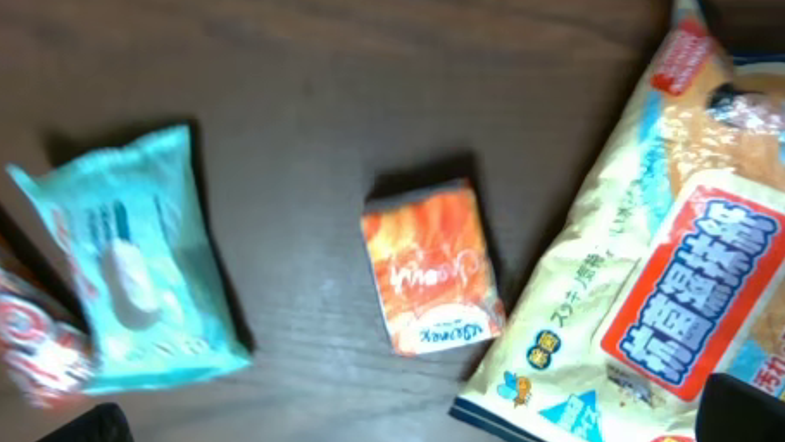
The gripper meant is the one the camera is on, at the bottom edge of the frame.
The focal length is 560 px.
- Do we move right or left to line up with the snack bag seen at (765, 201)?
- right
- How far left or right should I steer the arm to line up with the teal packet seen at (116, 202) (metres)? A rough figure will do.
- left 0.13 metres
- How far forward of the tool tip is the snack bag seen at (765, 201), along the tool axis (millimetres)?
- about 133 millimetres
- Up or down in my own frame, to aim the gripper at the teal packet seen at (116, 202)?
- down
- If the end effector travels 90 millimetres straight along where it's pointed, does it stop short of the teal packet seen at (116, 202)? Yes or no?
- yes
